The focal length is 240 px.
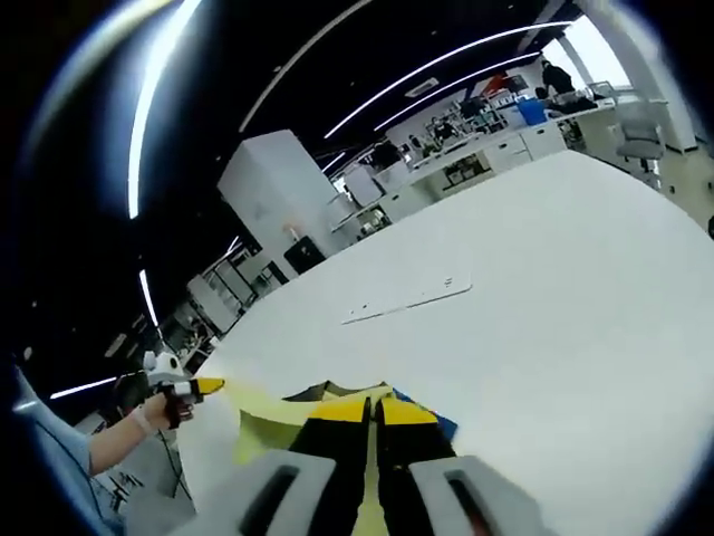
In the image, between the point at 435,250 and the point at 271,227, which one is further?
the point at 271,227

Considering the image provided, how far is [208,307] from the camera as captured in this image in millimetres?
5021

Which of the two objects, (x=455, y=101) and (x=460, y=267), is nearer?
(x=460, y=267)

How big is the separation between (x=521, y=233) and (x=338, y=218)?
246.2 centimetres

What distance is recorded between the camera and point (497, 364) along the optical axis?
21.0cm

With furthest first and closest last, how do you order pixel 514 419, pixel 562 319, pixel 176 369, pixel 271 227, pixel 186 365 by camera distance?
pixel 186 365
pixel 271 227
pixel 176 369
pixel 562 319
pixel 514 419

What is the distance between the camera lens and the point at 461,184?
396.4 centimetres

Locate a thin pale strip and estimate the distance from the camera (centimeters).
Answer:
(407, 299), 42.8 centimeters

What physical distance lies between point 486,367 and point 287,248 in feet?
10.175

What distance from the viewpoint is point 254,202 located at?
2.742 m

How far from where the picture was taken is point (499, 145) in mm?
1524

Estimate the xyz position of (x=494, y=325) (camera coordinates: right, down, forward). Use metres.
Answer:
(0.151, 0.047, 0.253)

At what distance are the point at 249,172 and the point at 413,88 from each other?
14.863ft

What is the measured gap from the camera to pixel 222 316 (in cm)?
521.7

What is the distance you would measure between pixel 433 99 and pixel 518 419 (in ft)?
21.854

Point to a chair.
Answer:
(642, 134)

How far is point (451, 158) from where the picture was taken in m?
2.115

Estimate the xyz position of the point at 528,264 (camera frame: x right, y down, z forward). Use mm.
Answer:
(233, -33, 289)

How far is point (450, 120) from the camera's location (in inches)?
168.70
